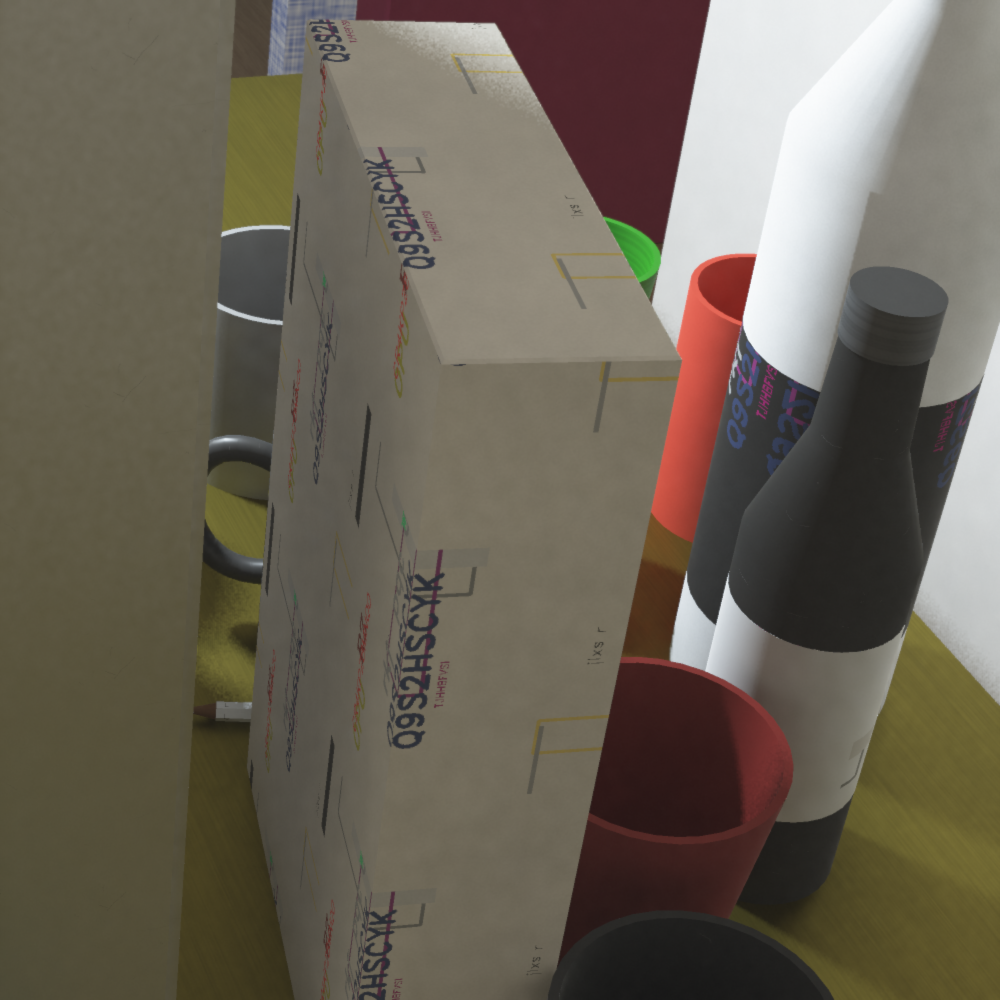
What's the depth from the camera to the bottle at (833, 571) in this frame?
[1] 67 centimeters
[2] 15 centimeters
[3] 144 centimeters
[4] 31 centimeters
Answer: [1] 67 centimeters
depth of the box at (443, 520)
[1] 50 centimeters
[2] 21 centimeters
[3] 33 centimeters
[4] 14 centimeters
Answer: [1] 50 centimeters
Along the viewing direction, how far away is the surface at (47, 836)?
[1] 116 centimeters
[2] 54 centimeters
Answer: [2] 54 centimeters
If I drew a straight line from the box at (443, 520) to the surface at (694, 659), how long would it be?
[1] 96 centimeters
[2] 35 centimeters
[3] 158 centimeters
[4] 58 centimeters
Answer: [2] 35 centimeters
